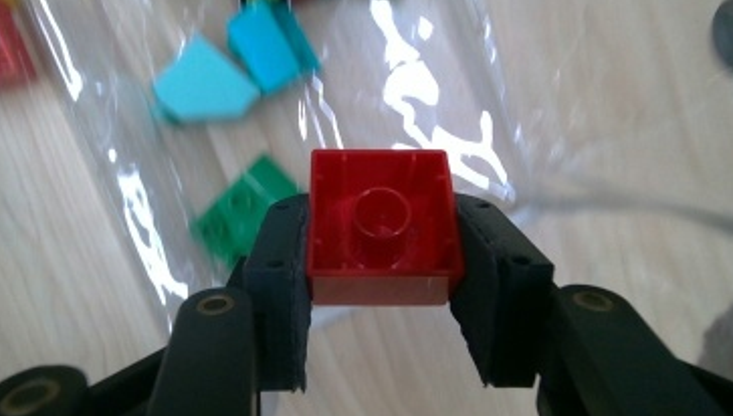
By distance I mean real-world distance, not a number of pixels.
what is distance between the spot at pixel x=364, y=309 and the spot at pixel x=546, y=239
I'd say 10.8 cm.

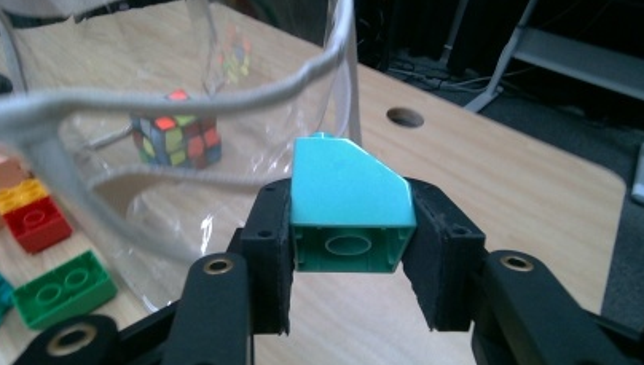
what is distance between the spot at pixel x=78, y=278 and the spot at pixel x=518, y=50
I'd say 202.4 cm.

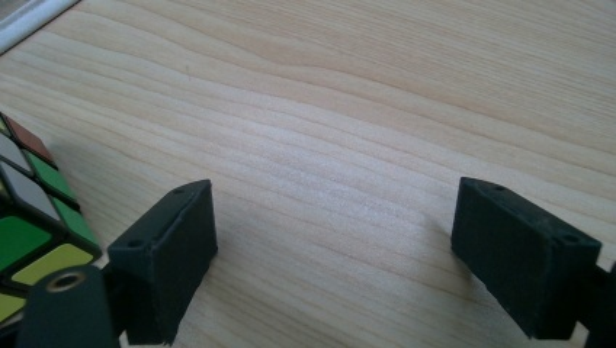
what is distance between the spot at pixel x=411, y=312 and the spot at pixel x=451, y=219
I'd say 3.4 cm.

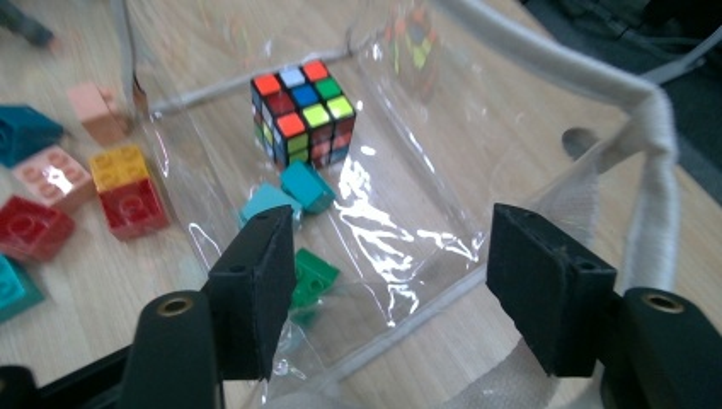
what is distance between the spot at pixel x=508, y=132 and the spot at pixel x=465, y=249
I'd say 13.7 cm.

